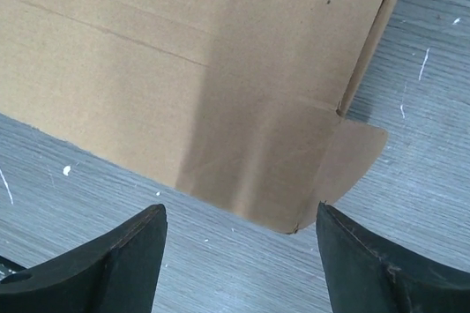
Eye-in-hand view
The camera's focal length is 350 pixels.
Q1. find the forward offset of the cardboard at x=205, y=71 from the fingertips along the gripper's axis
In m, please.
A1. about 0.040 metres

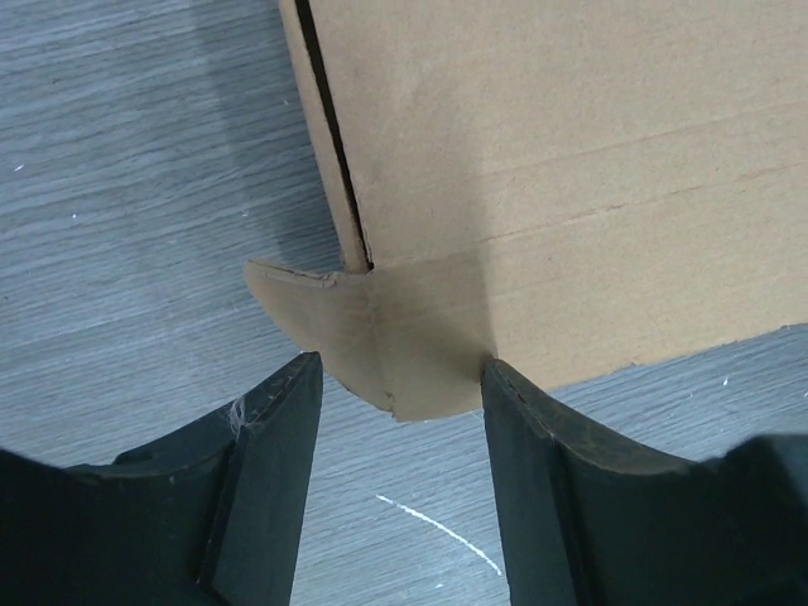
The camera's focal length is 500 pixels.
Q2. find the forward offset of the cardboard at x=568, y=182 from the fingertips along the gripper's axis
In m, please.
A2. about 0.031 metres

